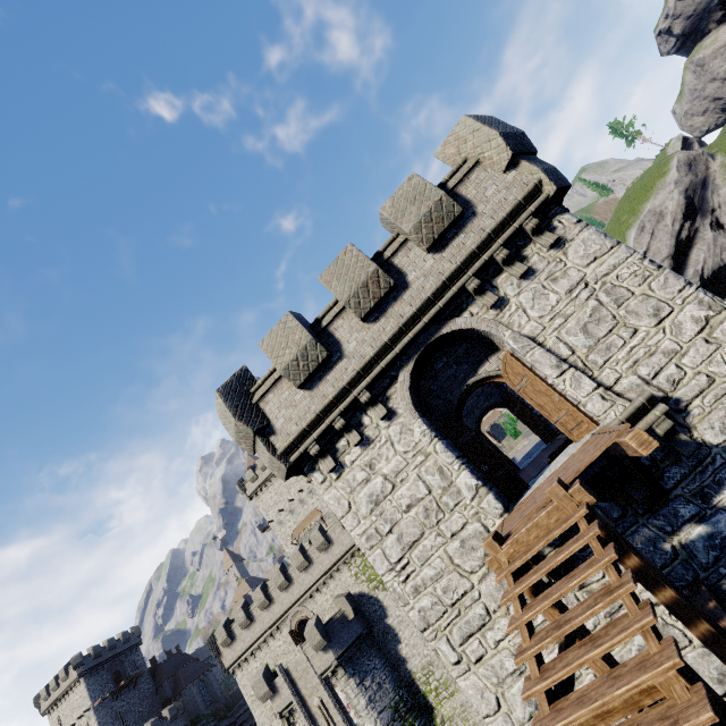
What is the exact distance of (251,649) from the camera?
3716cm

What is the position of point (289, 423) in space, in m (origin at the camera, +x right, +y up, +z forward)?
(-2.04, -1.69, 10.10)

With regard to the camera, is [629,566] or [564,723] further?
[629,566]

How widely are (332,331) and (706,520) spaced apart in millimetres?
8964

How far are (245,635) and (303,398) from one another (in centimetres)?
4011

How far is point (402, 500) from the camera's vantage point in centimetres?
903

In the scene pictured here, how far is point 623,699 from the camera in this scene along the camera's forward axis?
3.40m

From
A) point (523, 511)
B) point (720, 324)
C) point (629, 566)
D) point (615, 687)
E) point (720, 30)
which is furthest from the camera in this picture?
point (720, 30)

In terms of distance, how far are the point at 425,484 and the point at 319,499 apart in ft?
145

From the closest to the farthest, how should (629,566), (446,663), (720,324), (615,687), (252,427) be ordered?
1. (615,687)
2. (629,566)
3. (720,324)
4. (446,663)
5. (252,427)

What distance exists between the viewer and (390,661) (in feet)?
107

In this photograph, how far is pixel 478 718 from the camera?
28.5m

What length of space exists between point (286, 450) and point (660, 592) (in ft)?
26.2

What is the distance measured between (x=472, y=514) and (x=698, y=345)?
5.93m

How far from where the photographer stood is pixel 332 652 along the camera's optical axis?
101 feet

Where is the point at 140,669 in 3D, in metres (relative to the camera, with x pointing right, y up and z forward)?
(-39.34, -54.15, 64.06)

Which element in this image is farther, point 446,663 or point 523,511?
point 446,663

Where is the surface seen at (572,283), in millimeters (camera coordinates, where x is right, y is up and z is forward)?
(4991, 1907, 8656)

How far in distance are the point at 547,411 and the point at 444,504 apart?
11.4 ft

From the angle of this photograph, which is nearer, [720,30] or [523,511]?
[523,511]

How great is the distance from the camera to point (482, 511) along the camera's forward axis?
8148 millimetres

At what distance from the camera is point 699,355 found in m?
7.48

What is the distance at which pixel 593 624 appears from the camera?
23.6ft
